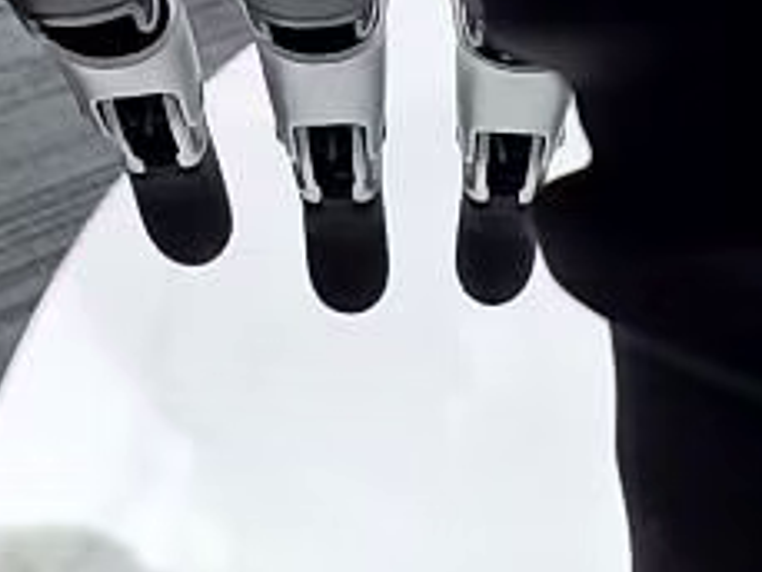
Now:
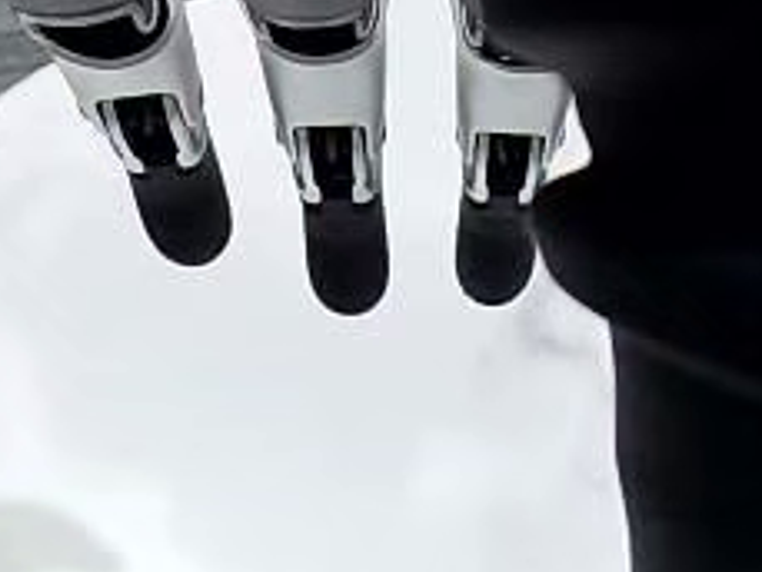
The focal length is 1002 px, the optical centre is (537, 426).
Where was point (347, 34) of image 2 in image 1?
on the gripper
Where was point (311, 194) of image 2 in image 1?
on the gripper
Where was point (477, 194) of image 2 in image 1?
on the gripper
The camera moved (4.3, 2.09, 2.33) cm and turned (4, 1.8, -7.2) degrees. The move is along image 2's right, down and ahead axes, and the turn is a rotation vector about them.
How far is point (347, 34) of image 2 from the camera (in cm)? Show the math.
In image 1: it moves with the camera, so can't triangulate
Estimated depth ≈ 14.6 cm
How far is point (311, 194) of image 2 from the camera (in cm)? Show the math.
In image 1: it moves with the camera, so can't triangulate
Estimated depth ≈ 18.7 cm
